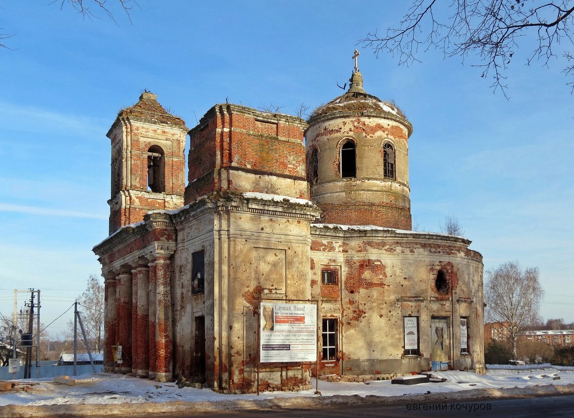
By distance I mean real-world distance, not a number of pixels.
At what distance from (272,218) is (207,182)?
2091mm

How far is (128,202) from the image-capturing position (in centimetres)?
2261

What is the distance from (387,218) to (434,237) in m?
2.36

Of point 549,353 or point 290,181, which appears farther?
point 549,353

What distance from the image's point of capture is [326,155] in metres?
23.8

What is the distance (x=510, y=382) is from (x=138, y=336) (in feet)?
39.6

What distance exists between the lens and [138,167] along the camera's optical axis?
23016 millimetres

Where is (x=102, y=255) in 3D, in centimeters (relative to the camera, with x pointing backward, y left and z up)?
(-2409, 742, -188)

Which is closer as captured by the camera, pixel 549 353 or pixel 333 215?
pixel 333 215

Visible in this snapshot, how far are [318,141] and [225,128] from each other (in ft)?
26.2

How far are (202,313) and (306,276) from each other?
3090 millimetres

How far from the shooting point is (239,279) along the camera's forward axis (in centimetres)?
1588

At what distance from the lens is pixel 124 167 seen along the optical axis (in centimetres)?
2283

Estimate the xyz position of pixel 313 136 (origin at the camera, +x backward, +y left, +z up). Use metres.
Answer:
(-24.45, -1.09, 2.93)

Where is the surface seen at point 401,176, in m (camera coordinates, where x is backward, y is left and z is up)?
(-23.91, -4.54, 1.31)

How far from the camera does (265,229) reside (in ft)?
54.0

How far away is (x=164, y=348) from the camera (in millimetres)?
17953

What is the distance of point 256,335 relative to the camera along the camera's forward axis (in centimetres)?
1584

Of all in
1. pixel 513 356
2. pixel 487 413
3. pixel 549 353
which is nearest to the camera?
pixel 487 413

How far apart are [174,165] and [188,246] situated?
6.97 metres

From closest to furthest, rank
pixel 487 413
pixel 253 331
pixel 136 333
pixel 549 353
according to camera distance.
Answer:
1. pixel 487 413
2. pixel 253 331
3. pixel 136 333
4. pixel 549 353

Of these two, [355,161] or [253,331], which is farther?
[355,161]

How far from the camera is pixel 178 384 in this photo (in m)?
16.4
